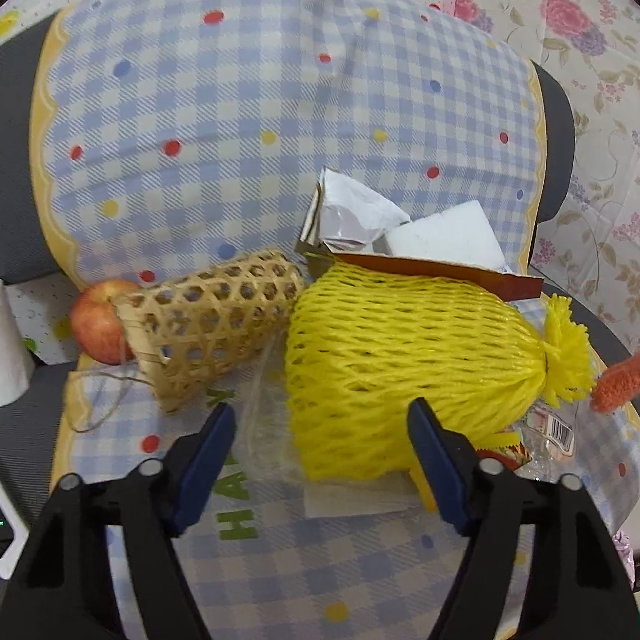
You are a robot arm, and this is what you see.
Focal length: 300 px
Q1. Given the white foam block and the apple, return the one farther from the camera.
A1. white foam block

Q2. The woven bamboo basket width (cm)?
A2. 7.0

Q3. Can you tell how far the woven bamboo basket is from the camera (cm)?
A3. 17.5

